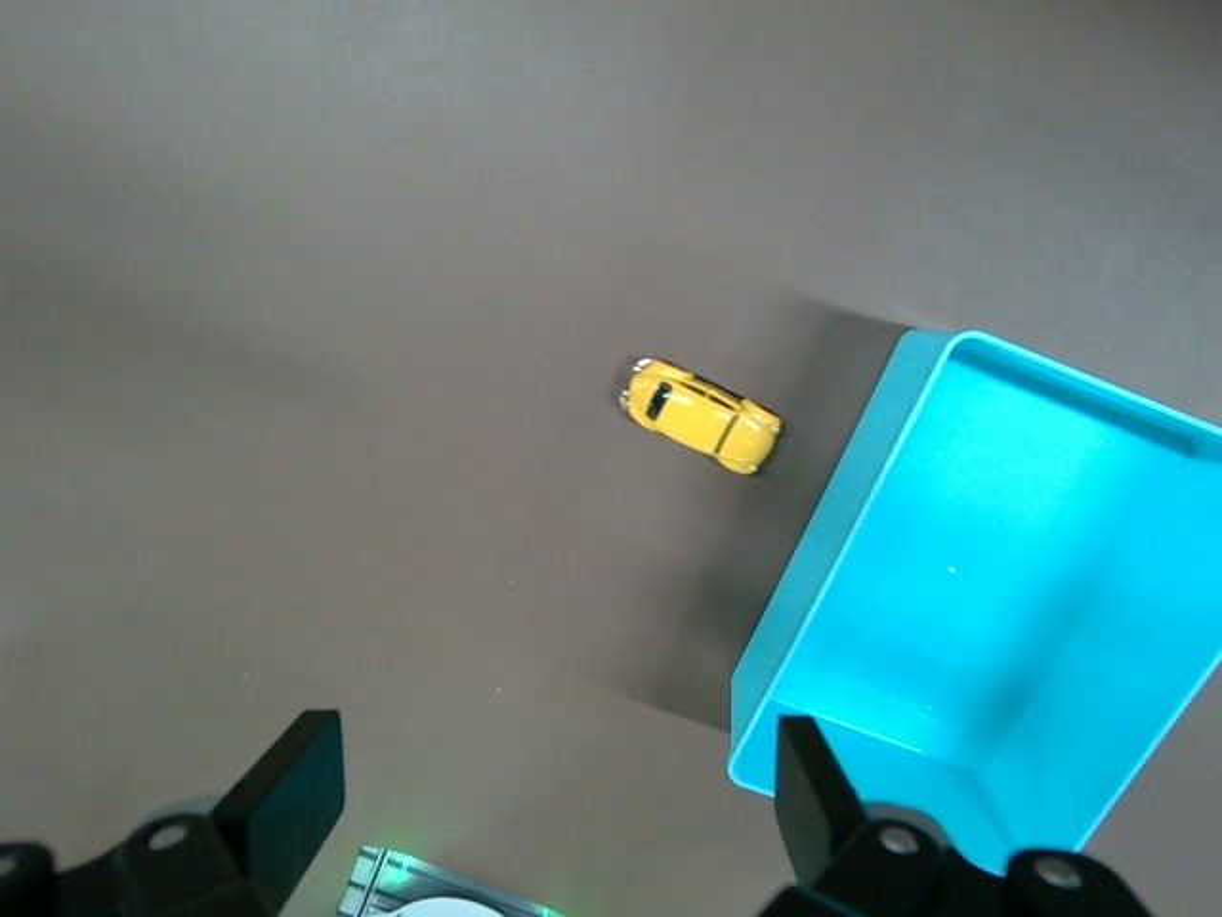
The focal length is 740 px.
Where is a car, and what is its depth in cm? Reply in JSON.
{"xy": [701, 417], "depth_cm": 49.1}
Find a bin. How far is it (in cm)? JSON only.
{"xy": [993, 595], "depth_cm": 54.2}
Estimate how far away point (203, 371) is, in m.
0.529
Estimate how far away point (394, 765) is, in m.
0.623
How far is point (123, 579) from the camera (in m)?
0.584
